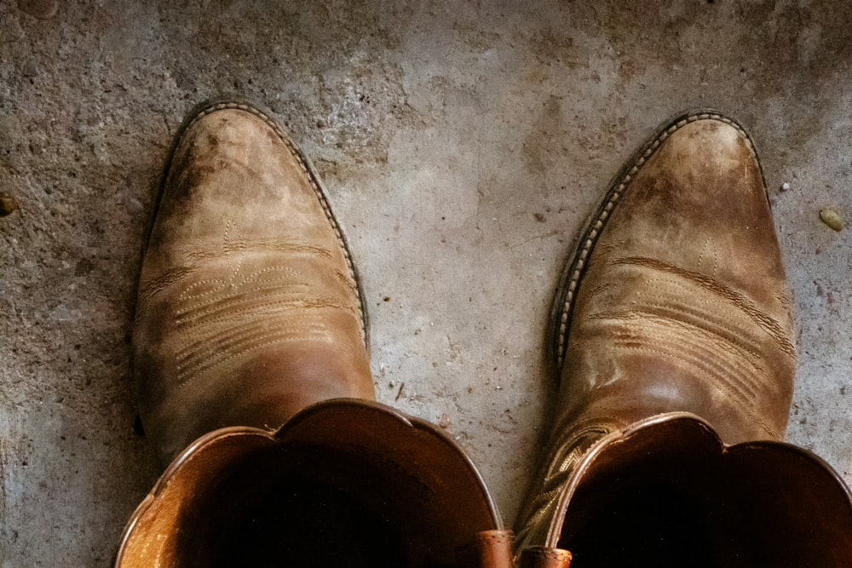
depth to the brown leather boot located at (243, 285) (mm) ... 581
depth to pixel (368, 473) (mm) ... 509
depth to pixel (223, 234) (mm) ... 590
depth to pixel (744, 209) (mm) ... 610
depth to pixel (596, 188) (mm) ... 636
